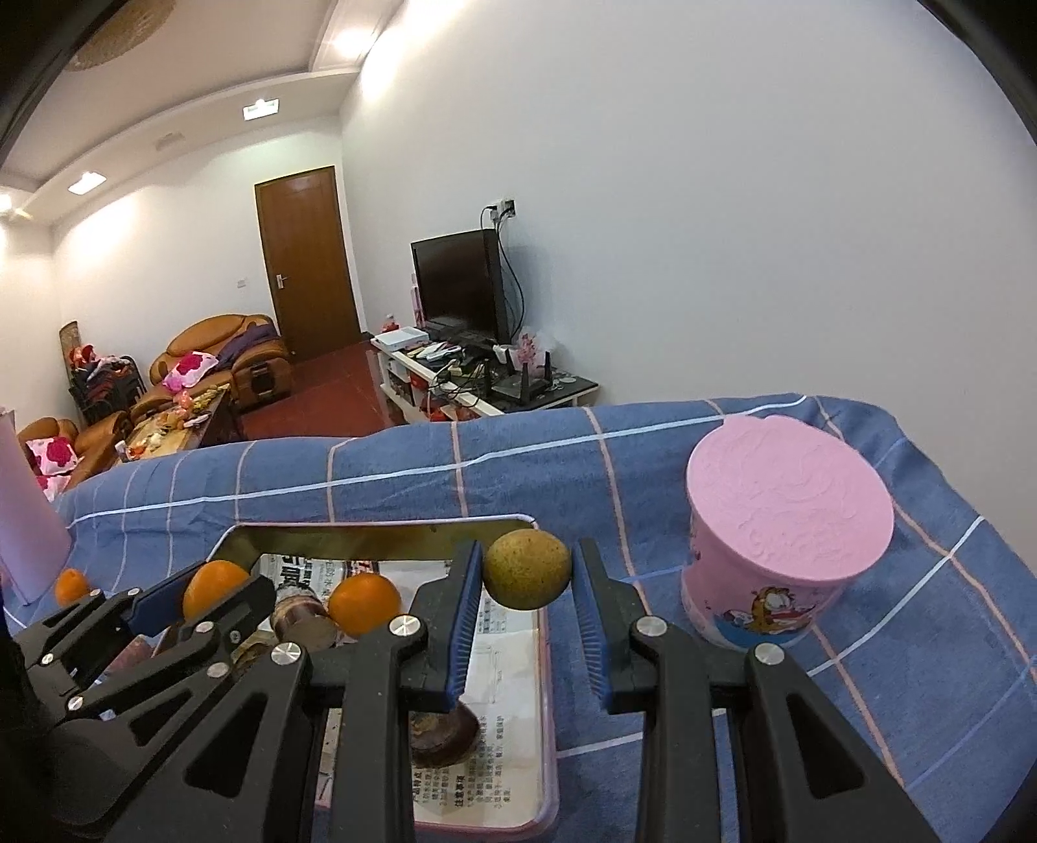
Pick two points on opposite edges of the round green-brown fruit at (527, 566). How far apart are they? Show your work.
Physical span ≈ 2.4 cm
Endpoints: (527, 528), (527, 610)
Apparent span = 610 − 528 = 82 px
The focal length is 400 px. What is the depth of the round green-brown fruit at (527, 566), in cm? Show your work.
Distance = focal length × physical span / apparent span = 400 × 2.4 / 82 = 11.7 cm
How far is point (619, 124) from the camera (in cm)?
81.2
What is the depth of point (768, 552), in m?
0.120
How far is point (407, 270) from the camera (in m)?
2.409
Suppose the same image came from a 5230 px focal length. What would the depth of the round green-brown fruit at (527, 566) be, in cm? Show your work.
Distance = focal length × physical span / apparent span = 5230 × 2.4 / 82 = 153.1 cm
